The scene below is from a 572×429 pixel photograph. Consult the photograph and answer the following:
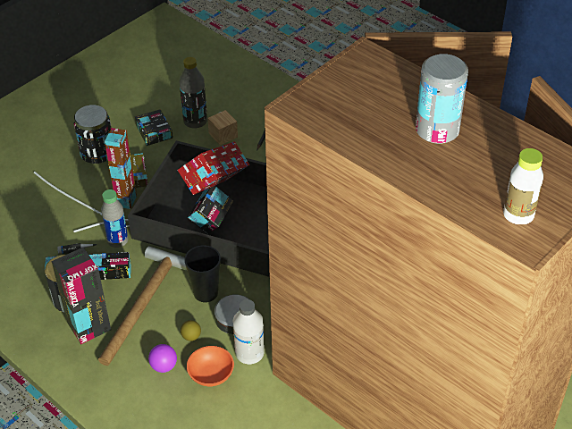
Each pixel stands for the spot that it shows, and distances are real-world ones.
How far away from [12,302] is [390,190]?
107.5 cm

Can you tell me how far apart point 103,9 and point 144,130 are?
1.458 ft

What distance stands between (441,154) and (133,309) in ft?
2.99

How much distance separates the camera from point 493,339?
157.5 cm

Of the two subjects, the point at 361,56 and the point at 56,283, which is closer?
the point at 361,56

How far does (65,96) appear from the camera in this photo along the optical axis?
2762 mm

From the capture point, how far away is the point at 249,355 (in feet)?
7.09

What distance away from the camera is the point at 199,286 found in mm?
2246

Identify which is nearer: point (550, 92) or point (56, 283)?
point (550, 92)

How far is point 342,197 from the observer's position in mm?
1641

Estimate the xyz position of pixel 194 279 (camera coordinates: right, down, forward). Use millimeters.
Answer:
(-190, 135, 2232)

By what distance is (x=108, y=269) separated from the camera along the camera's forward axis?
2316 mm

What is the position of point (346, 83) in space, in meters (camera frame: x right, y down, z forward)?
(0.095, -0.207, 1.695)

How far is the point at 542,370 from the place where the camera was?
1.73m

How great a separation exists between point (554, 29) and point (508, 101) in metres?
0.38

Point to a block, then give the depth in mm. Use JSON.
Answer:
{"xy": [222, 127], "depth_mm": 2599}

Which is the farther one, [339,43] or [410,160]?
[339,43]

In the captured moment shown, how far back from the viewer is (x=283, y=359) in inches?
82.42
